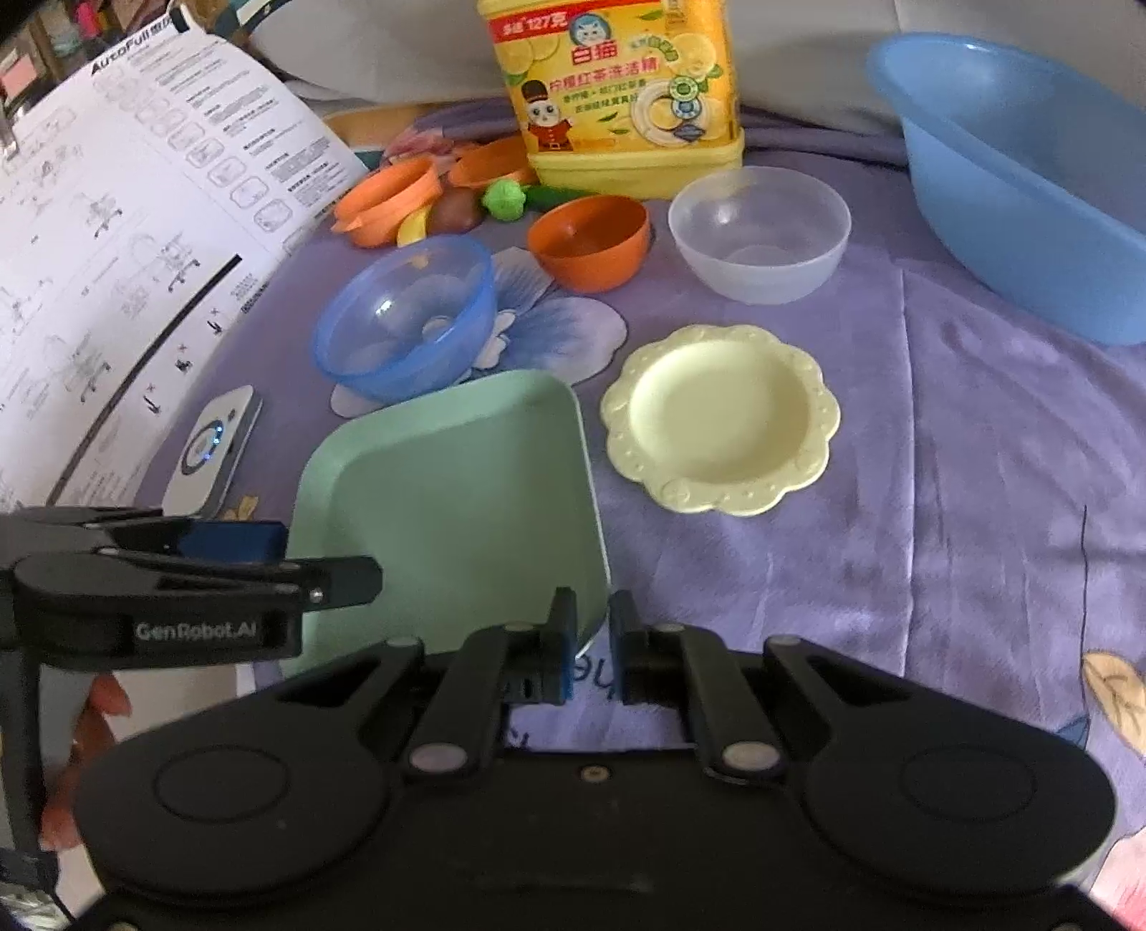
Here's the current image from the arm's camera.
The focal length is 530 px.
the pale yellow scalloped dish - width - 10cm
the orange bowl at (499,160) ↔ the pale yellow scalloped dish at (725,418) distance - 33cm
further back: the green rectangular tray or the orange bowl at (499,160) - the orange bowl
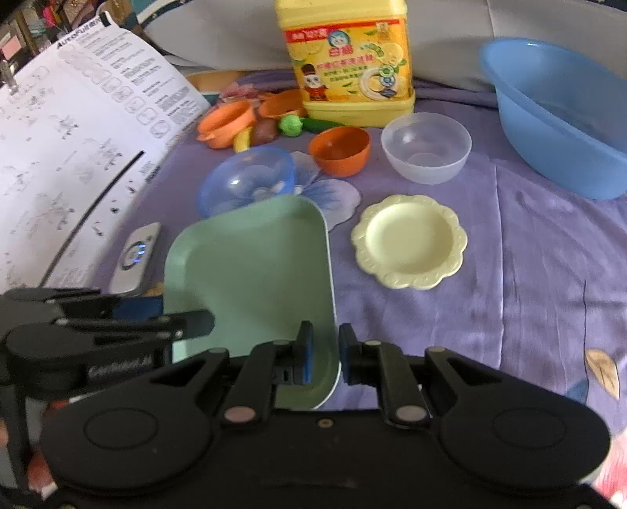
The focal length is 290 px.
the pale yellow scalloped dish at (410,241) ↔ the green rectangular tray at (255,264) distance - 13cm
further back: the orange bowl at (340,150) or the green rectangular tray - the orange bowl
